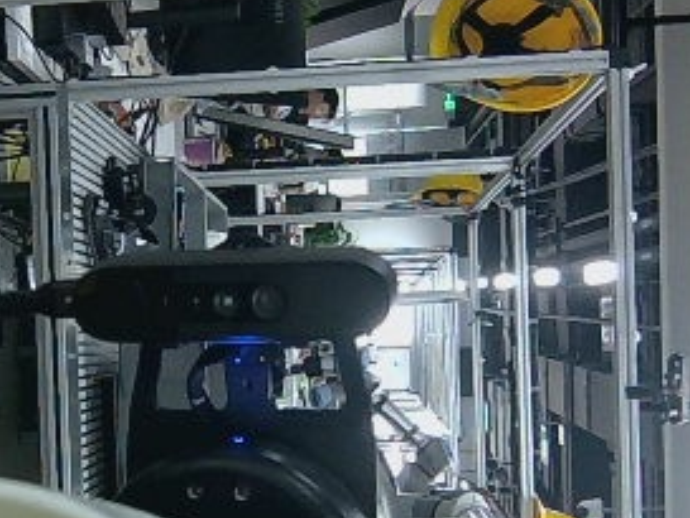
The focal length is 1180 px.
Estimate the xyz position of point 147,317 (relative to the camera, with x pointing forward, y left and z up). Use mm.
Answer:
(307, 52, -15)

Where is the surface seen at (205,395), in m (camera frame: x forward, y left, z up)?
(0.306, 0.036, -0.036)

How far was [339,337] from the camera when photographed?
1.028 ft

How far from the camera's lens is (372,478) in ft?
0.957

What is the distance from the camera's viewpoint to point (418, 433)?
429 millimetres

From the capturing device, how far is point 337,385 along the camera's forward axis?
332 millimetres

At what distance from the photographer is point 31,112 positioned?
1951mm

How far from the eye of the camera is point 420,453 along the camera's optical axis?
17.09 inches

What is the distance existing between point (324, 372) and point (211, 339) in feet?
0.134

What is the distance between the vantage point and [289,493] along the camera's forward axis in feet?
0.908

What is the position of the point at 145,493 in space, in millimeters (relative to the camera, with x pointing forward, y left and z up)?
(290, 50, -59)

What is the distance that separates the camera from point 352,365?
0.313 meters

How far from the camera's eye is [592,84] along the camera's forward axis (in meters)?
2.219
